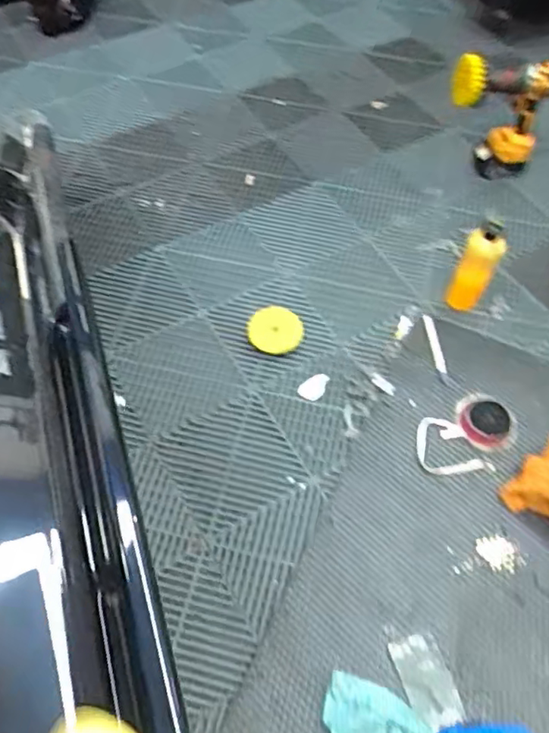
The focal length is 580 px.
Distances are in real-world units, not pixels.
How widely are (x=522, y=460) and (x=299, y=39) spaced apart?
1449 millimetres

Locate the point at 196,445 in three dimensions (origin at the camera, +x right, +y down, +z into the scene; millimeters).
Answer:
(-134, 134, 984)

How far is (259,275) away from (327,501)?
50.7cm

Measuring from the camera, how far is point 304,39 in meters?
1.756

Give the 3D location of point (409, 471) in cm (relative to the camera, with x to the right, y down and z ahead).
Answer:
(22.3, 17.3, 94.8)

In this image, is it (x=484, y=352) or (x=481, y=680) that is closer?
(x=481, y=680)

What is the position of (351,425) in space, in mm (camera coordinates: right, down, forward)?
(133, 101, 992)

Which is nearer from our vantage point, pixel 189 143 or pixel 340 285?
pixel 340 285

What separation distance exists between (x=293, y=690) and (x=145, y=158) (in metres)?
1.188

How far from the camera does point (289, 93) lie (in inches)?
61.16

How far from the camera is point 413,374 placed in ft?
3.417

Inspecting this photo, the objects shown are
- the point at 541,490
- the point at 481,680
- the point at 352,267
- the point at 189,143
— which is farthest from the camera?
the point at 189,143

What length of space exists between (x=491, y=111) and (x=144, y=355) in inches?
35.86

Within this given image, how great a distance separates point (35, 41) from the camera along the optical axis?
180.7cm

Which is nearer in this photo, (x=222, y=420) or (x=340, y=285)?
(x=222, y=420)

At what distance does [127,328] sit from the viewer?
43.28 inches

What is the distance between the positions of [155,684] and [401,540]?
591 millimetres

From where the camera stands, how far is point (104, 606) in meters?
0.400

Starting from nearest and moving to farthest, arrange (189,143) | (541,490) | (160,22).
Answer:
(541,490), (189,143), (160,22)

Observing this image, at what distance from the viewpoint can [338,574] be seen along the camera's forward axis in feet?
2.870

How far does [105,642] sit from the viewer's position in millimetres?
396

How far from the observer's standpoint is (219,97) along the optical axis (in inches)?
60.13

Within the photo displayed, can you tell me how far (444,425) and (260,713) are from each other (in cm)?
52.3
